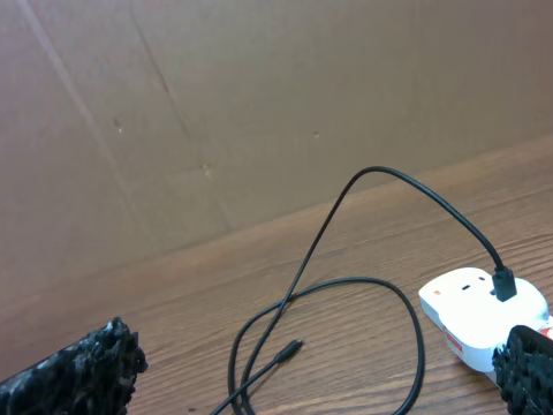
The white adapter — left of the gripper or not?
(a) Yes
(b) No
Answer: (b) No
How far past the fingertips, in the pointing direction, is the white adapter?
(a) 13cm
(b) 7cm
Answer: (a) 13cm
